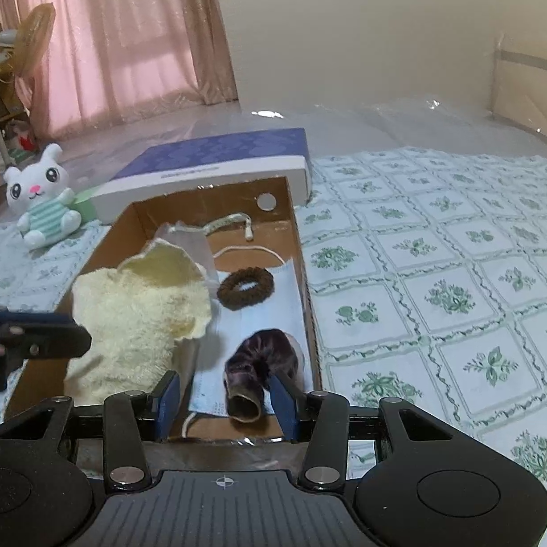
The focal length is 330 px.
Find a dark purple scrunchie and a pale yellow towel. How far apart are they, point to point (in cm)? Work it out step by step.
Dark purple scrunchie: pixel (256, 363), depth ≈ 21.8 cm
Pale yellow towel: pixel (140, 312), depth ≈ 24.1 cm
Gap in the image plane ≈ 8.9 cm
Depth gap = 24.1 - 21.8 = 2.3 cm
Total distance = √(gap in the image plane² + depth gap²) = √(8.9² + 2.3²) = 9.2 cm
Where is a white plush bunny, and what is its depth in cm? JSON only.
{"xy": [42, 205], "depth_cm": 50.8}
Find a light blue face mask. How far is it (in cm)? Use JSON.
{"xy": [270, 303], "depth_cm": 31.0}
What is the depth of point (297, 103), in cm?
112.2
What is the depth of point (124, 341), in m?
0.226
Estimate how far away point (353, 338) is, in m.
0.262
